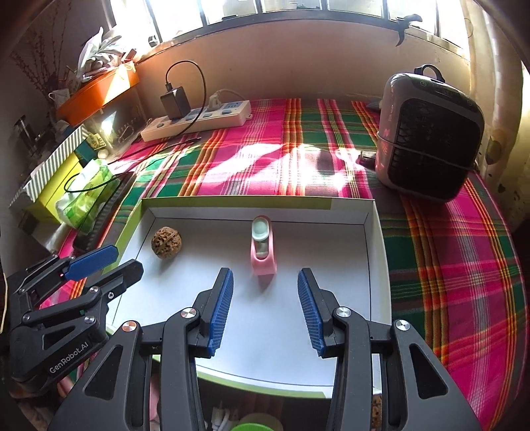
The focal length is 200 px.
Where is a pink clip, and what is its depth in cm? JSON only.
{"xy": [262, 259], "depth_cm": 15.3}
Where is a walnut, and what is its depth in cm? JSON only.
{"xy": [166, 243], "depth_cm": 17.6}
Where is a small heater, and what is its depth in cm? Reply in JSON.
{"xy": [424, 166], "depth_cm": 15.0}
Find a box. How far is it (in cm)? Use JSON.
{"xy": [265, 353], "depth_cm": 12.9}
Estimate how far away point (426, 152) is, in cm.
13.9
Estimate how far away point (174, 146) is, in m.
0.318
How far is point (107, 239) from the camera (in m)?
0.228
